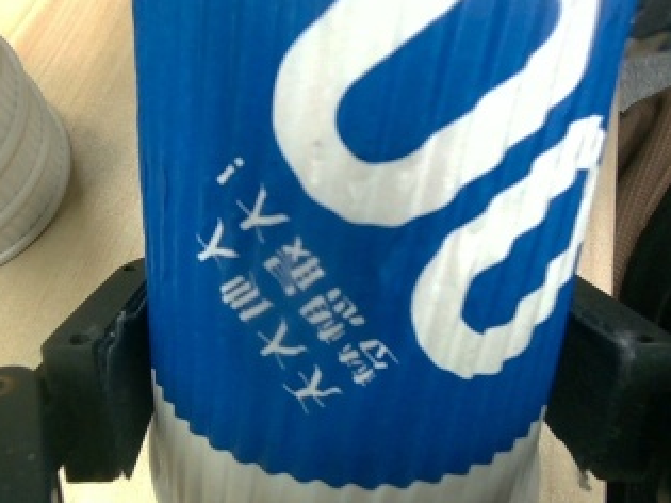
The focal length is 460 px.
### For this image, determine the depth of the spot at pixel (84,143).
The camera depth at the spot at pixel (84,143) is 15.1 centimeters.

### Checking: how far is the spot at pixel (11,218) from my camera right now?
The camera is separated from the spot at pixel (11,218) by 12.9 centimeters.

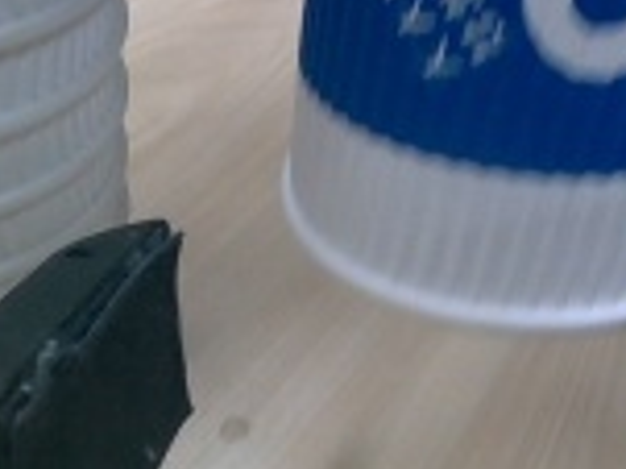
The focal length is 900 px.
### For this image, determine the depth of the spot at pixel (325,18).
The camera depth at the spot at pixel (325,18) is 11.4 centimeters.

### Checking: how far is the spot at pixel (391,396) from my camera right now?
The camera is separated from the spot at pixel (391,396) by 20.9 centimeters.

